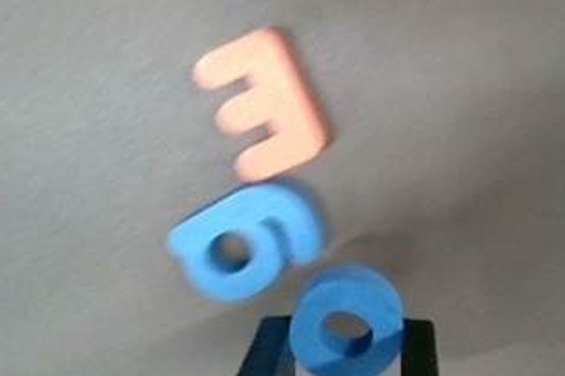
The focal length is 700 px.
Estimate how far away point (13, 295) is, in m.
0.178
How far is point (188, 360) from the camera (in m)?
0.178
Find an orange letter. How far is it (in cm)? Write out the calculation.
Location: (278, 103)
Opposite edges: (232, 42), (290, 168)
Size in pixels = sqrt((290 - 232)^2 + (168 - 42)^2) = 139 px
Real size ≈ 3.2 cm
Distance from the camera = focal length * real size / size in pixels = 700 * 3.2 / 139 = 16.1 cm
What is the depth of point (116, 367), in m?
0.180
